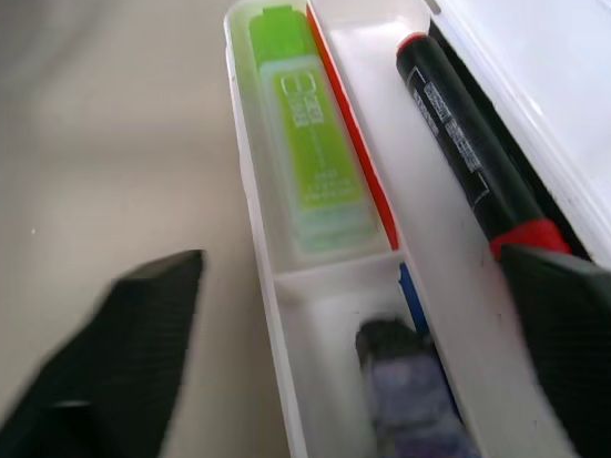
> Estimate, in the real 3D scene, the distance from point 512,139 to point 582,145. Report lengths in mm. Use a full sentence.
Measured point to point, point 512,139 and point 582,145 are 19 millimeters apart.
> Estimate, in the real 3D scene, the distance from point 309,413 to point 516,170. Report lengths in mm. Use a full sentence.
Measured point to point, point 309,413 and point 516,170 are 90 millimeters apart.
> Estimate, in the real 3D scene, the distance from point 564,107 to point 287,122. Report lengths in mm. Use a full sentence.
Measured point to point, point 564,107 and point 287,122 are 87 millimeters apart.
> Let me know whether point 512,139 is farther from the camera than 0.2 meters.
no
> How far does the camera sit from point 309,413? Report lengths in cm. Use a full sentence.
Point 309,413 sits 10.9 centimeters from the camera.
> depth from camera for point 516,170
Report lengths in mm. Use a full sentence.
The z-distance from the camera to point 516,170 is 127 millimeters.
